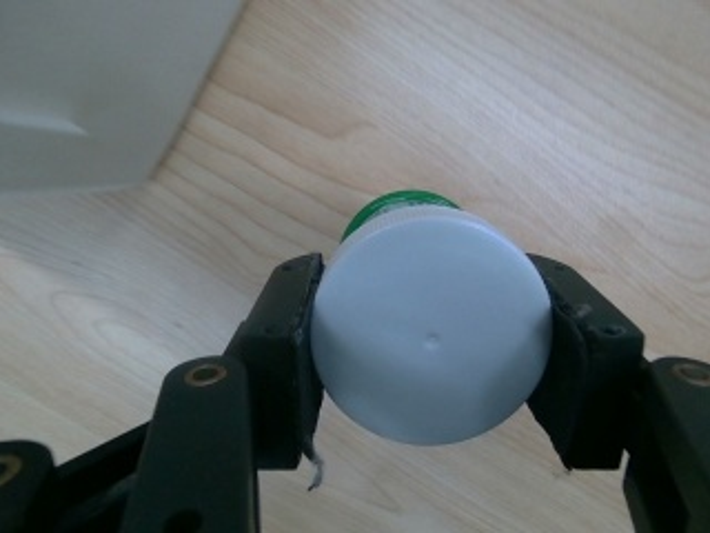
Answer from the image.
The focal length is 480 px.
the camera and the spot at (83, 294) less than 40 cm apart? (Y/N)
Y
